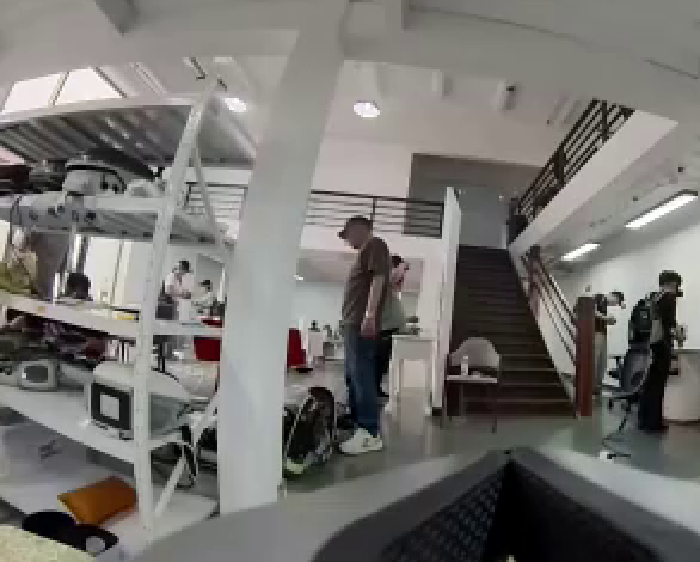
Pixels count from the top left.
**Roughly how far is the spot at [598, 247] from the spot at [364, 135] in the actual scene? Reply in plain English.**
The distance is about 16.0 feet.

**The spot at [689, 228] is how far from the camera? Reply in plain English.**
I'd say 8.3 feet.

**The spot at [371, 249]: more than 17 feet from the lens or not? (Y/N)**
N

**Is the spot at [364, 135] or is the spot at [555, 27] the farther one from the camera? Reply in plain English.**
Looks like the spot at [364, 135].

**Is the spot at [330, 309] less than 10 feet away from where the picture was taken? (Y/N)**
N

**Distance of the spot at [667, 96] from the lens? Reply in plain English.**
Somewhere near 4.4 feet.

